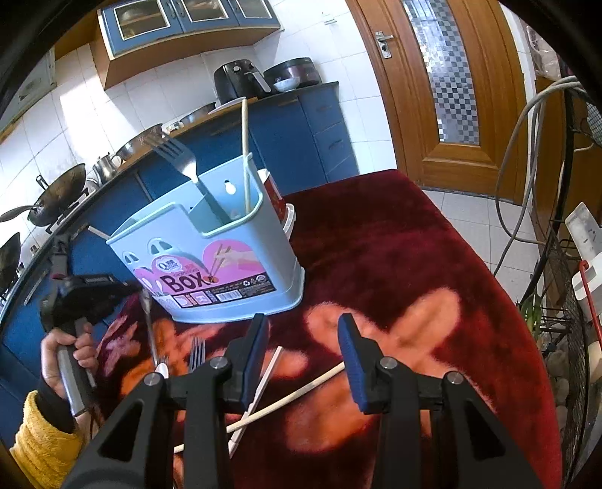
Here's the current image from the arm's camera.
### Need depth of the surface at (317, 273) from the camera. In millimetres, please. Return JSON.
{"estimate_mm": 253}

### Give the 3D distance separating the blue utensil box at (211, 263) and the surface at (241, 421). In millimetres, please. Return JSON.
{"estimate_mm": 133}

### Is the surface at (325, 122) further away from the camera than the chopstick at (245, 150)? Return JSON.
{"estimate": true}

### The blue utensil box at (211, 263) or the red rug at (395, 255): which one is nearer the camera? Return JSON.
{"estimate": "blue utensil box"}

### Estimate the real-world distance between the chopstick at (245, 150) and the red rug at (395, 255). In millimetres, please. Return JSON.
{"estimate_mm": 180}

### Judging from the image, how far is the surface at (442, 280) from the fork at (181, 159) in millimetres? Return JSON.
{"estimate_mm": 276}

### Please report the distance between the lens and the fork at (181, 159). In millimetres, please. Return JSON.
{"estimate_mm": 189}

